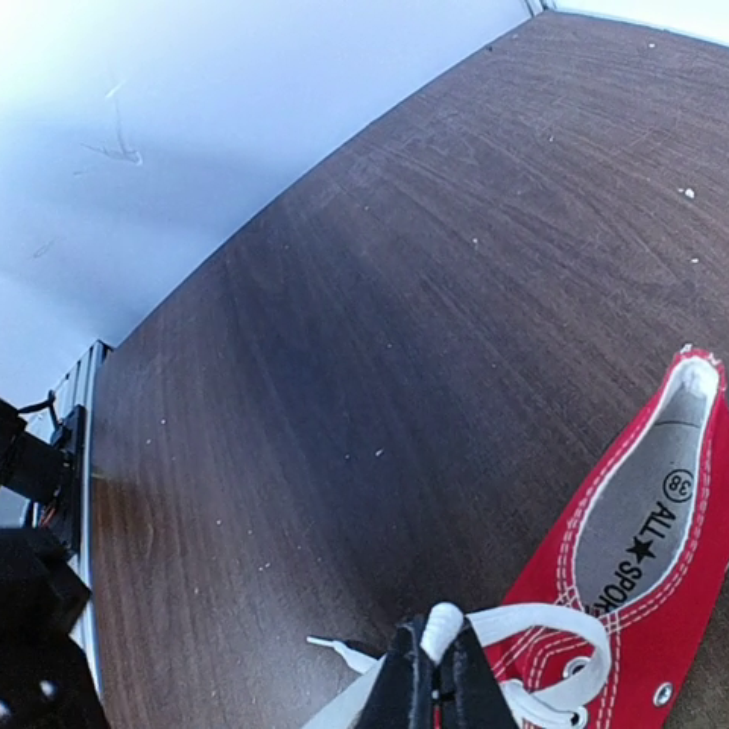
(1) Suppose both were swapped for identical balls at the same spots. Which ball would appear tinier, the insole at column 635, row 527 or the shoe at column 591, row 641?
A) the shoe
B) the insole
Solution: B
(2) Swinging the camera to the right, is the insole at column 635, row 527 lost from view later or earlier than the middle of the current shot?
A) later
B) earlier
Solution: A
(3) Facing the lens head-on, would the insole at column 635, row 527 be off to your right or left?
A) right
B) left
Solution: B
(4) Treating the picture as a map oriented with south at the top, which is further south: the shoe at column 591, row 641 or the insole at column 635, row 527?
A) the shoe
B) the insole
Solution: B
(5) Once the picture is rotated 180 degrees, which would have the smaller top-origin y pixel value, the insole at column 635, row 527 or the shoe at column 591, row 641?
A) the insole
B) the shoe
Solution: B
